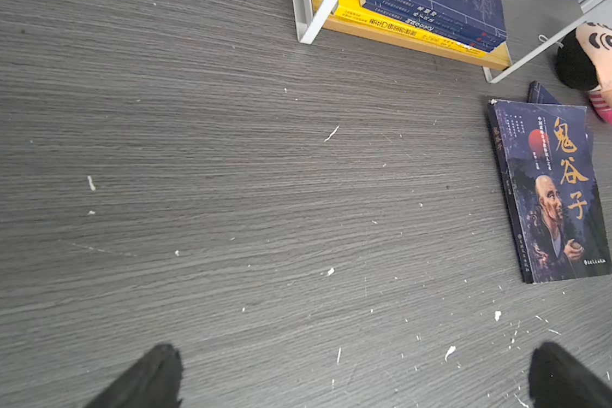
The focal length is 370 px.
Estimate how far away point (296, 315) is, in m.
0.273
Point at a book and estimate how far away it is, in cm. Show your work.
Location: (541, 142)
Edge pixels: (535, 104), (565, 279)
Apparent span = √((565 − 535)² + (279 − 104)²) = 178 px
Real span ≈ 20.7 cm
Depth = focal length × real span ÷ apparent span = 370 × 20.7 ÷ 178 = 43.0 cm
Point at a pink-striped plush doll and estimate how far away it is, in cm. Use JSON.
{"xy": [592, 54], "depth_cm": 57.1}
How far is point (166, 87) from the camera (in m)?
0.280
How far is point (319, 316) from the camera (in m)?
0.281
